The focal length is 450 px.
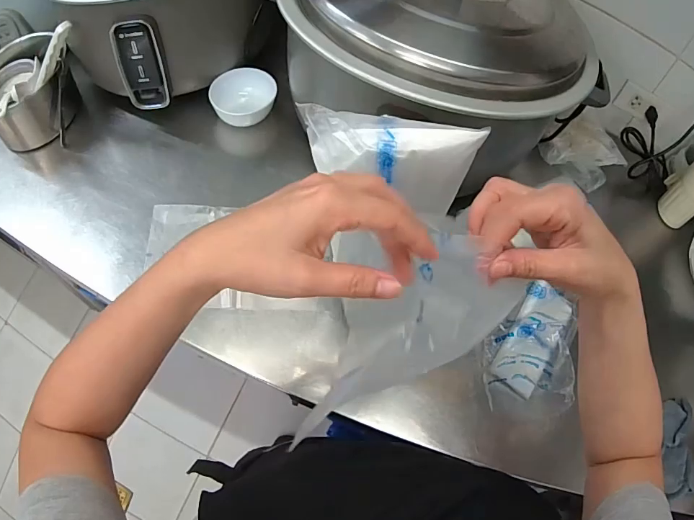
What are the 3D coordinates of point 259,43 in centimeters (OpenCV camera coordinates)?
(-14.3, -35.1, 65.1)

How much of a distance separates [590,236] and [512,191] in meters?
0.061

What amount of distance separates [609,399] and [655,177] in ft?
2.092

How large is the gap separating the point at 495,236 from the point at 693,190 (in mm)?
652

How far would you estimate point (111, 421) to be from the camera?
0.276m

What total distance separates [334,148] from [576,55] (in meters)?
0.354

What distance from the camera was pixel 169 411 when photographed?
1227 millimetres

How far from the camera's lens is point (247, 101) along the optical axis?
657 millimetres

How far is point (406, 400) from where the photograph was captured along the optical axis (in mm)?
530

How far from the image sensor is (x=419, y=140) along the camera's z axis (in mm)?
310

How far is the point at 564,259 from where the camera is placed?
0.247 metres

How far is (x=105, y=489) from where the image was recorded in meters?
0.227

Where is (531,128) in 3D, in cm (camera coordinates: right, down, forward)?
(25.0, -17.6, 54.6)

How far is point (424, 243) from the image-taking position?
10.17 inches

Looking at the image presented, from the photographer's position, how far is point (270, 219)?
0.750ft

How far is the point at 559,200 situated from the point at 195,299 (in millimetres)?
224

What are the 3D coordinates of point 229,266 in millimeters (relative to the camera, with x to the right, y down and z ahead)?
(-62, 4, 231)
